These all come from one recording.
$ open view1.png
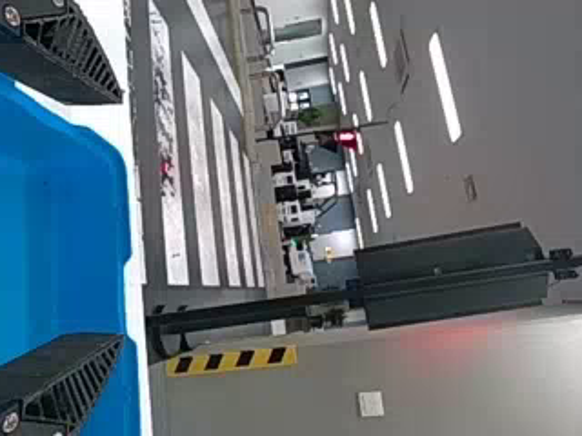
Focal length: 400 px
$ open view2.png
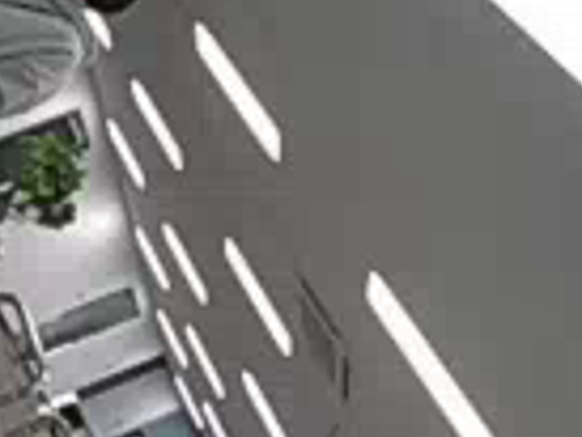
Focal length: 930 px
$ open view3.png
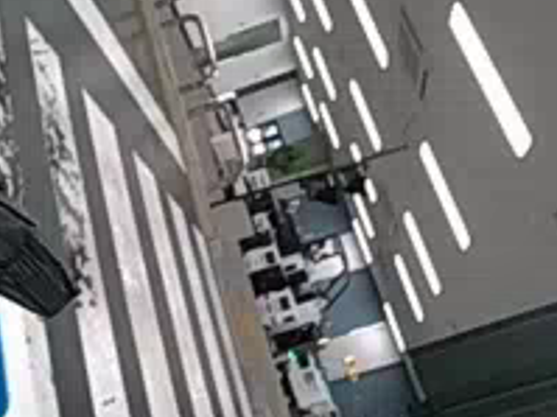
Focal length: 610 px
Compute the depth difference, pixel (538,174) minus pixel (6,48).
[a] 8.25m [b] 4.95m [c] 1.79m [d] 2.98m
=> c
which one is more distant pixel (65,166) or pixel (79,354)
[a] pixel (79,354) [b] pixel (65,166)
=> b
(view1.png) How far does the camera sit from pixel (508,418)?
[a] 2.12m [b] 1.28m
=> a
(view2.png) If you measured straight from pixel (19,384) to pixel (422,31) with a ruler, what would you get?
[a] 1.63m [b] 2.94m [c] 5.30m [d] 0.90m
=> c
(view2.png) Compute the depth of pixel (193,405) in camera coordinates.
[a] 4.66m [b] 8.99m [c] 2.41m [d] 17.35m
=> b
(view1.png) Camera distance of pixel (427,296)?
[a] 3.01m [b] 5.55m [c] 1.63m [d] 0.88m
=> c
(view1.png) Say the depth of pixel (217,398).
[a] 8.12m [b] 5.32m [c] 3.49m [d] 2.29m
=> d
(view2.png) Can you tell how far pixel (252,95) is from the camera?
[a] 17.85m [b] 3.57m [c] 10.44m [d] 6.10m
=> d
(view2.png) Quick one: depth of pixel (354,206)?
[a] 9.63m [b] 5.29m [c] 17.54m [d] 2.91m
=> b
